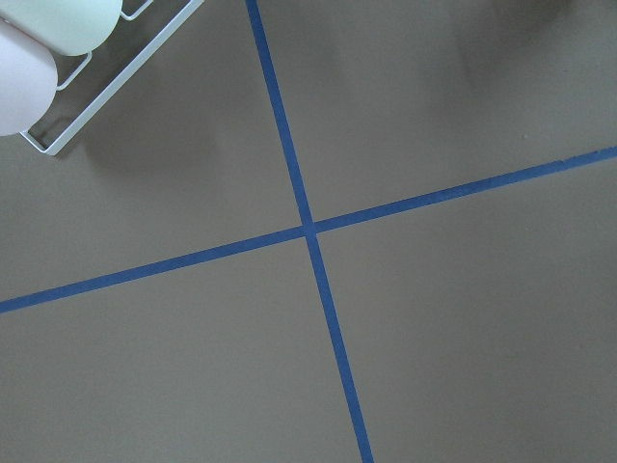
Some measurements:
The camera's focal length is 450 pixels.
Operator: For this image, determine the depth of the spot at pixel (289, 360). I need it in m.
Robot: 0.394 m
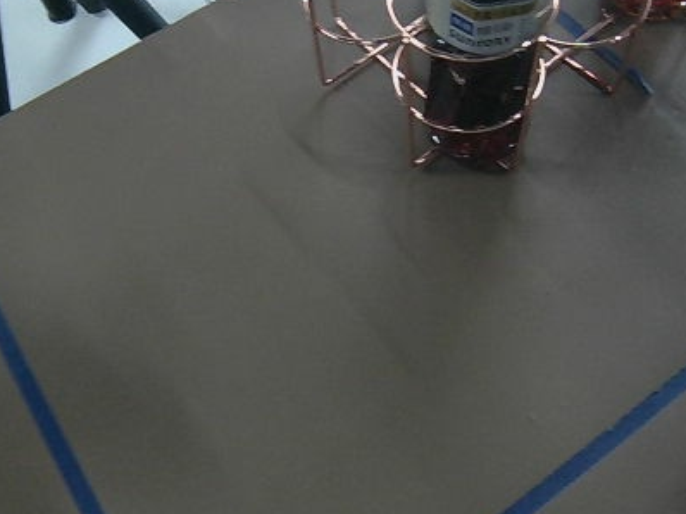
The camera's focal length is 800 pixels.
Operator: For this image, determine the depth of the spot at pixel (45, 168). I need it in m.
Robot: 0.515 m
